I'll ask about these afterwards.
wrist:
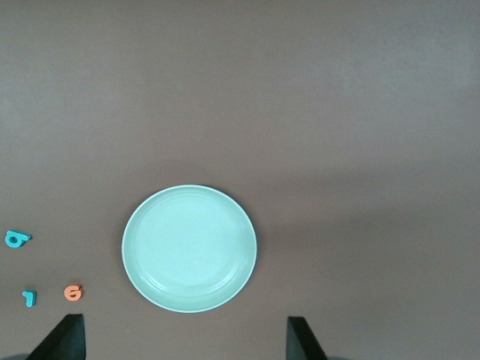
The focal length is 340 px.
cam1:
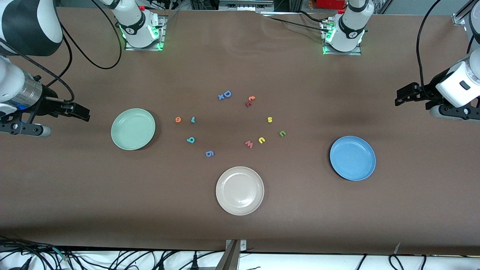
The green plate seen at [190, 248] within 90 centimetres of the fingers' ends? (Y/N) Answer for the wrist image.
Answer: Y
